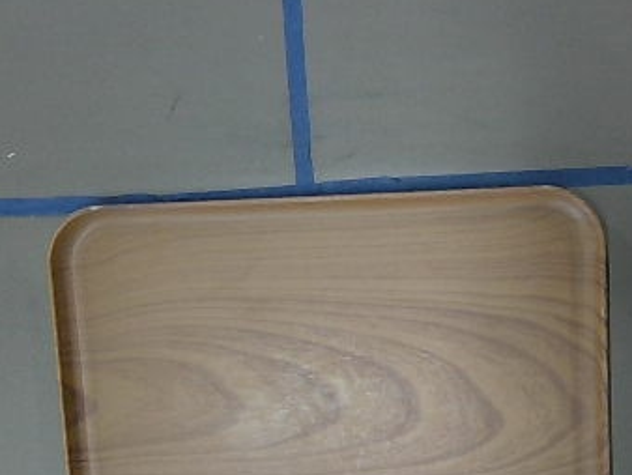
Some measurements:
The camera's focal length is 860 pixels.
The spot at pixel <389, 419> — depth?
roughly 19.0 in
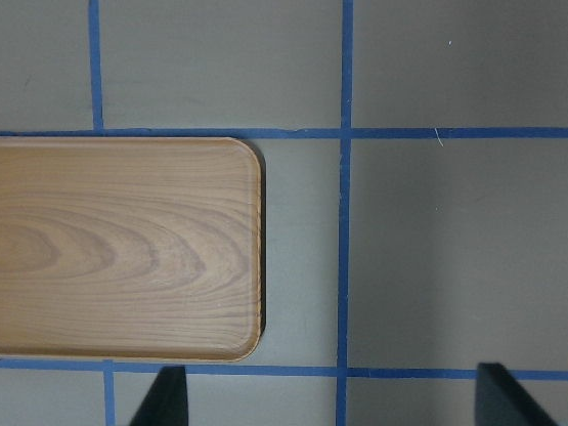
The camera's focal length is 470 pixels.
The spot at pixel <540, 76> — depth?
roughly 17.0 in
